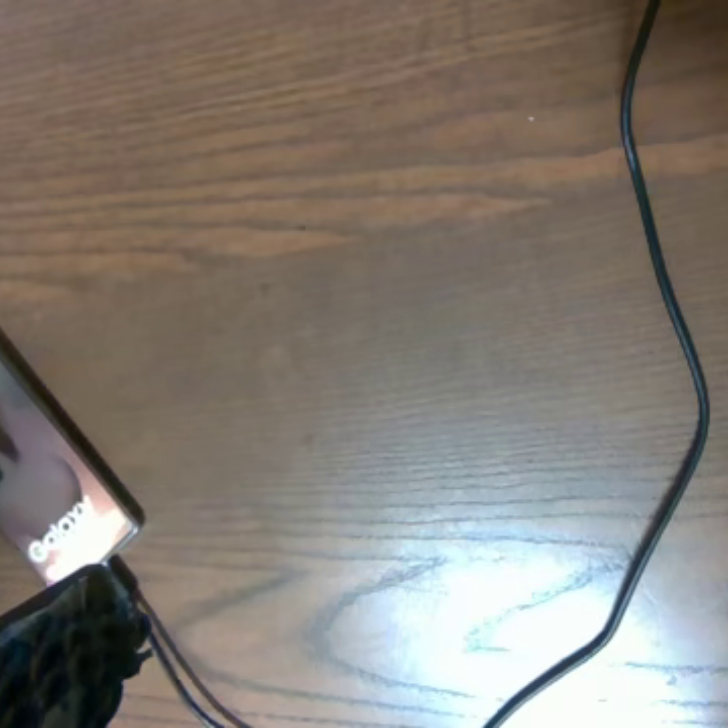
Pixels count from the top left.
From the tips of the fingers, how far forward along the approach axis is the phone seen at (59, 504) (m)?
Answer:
0.251 m
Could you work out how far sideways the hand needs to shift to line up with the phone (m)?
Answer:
0.225 m left
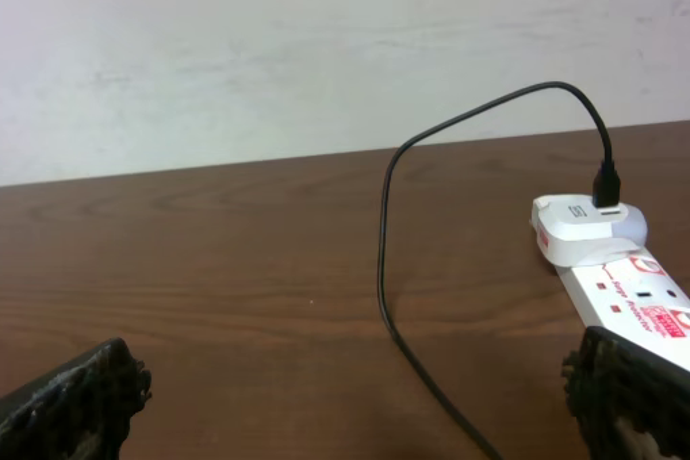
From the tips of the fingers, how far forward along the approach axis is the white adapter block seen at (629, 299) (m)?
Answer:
0.166 m
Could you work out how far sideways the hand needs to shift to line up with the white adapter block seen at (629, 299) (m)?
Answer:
0.186 m right
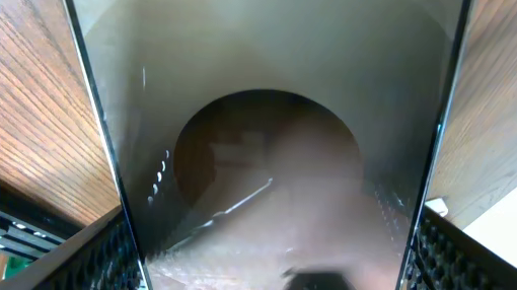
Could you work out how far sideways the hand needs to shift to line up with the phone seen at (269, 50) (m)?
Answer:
0.001 m left
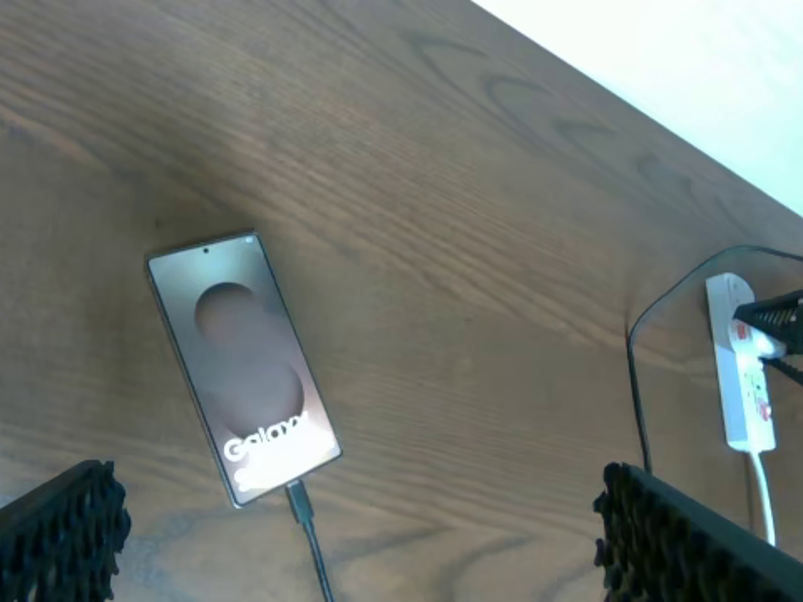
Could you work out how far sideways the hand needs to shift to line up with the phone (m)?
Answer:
0.074 m left
